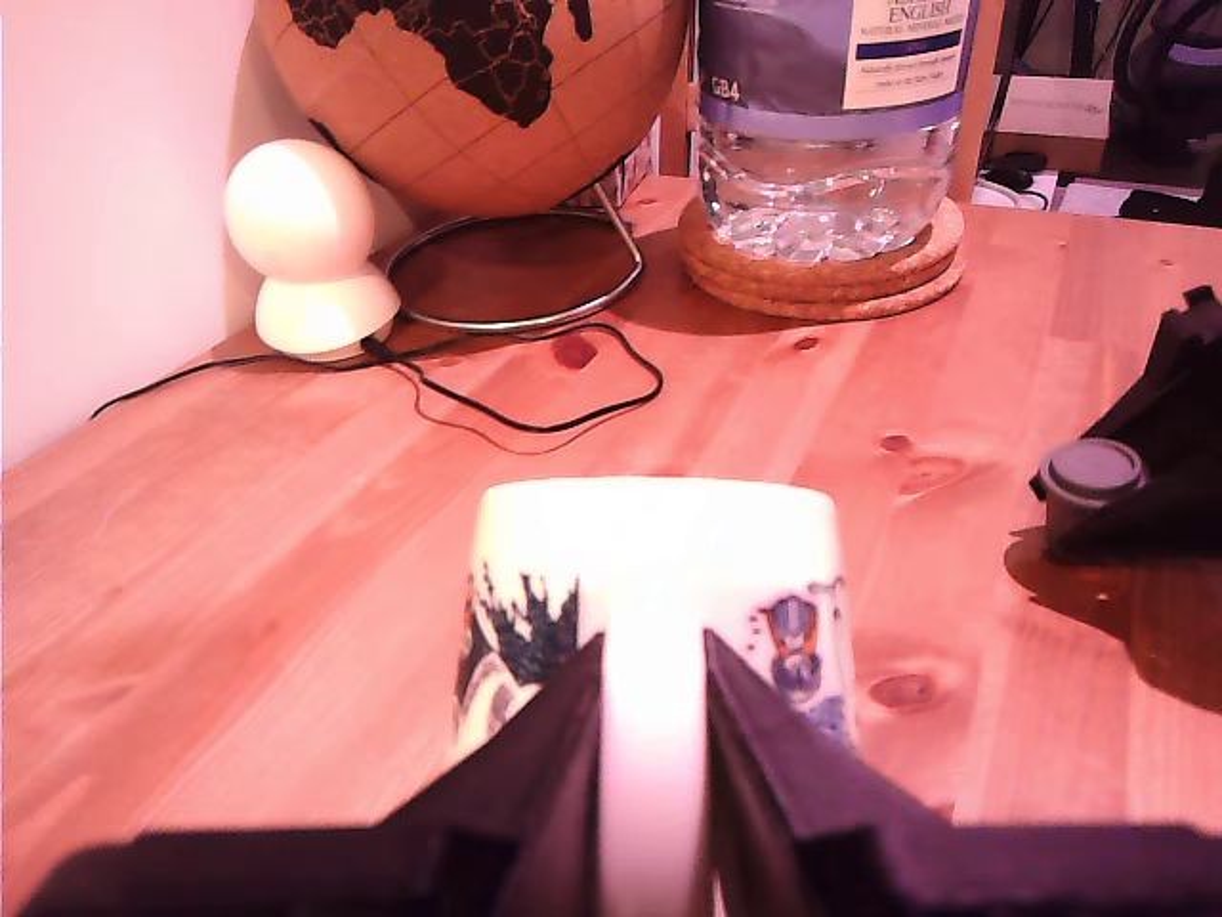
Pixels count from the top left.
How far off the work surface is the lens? about 252 mm
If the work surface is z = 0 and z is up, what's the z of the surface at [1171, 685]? about 0 mm
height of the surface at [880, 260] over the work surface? about 31 mm
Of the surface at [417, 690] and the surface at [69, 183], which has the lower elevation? the surface at [417, 690]
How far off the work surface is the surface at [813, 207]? about 67 mm
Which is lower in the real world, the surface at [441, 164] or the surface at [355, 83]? the surface at [441, 164]
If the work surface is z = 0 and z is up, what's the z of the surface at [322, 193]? about 99 mm
